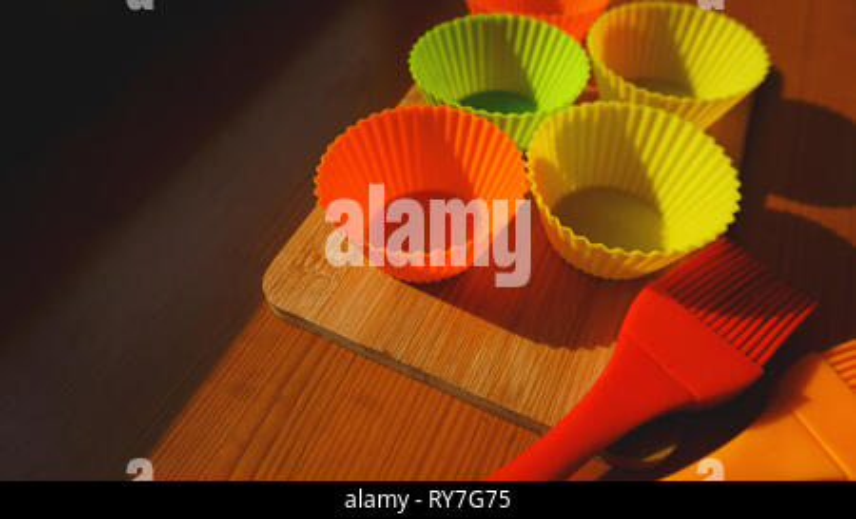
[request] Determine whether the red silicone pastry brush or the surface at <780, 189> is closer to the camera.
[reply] the red silicone pastry brush
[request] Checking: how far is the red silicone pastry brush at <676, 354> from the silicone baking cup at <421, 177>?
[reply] 10.8cm
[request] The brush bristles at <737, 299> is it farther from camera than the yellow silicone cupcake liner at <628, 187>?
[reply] no
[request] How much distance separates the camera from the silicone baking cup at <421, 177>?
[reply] 28.9cm
